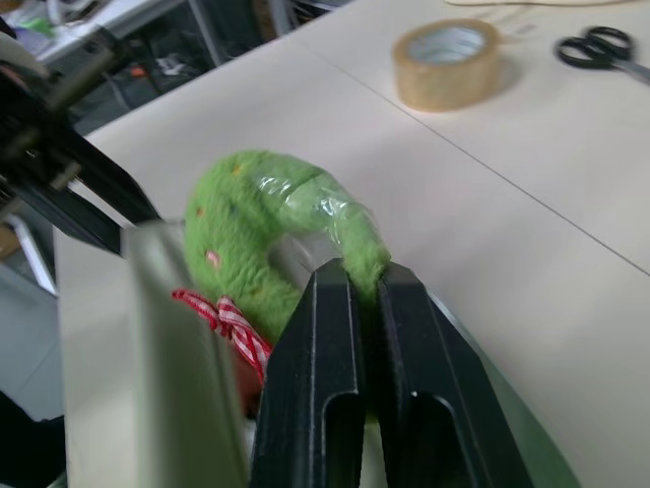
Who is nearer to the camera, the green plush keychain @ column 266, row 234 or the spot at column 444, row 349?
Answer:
spot at column 444, row 349
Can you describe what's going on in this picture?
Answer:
A dark gripper holds a curved, fuzzy green object with a checked ribbon over a container, with a roll of tape and a pair of scissors on the table behind it.
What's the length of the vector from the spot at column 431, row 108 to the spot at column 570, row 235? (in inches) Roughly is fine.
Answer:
7
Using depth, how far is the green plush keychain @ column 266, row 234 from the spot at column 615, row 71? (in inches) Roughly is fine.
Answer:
16
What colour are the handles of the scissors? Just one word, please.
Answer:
Black
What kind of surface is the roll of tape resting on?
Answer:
A pale tabletop
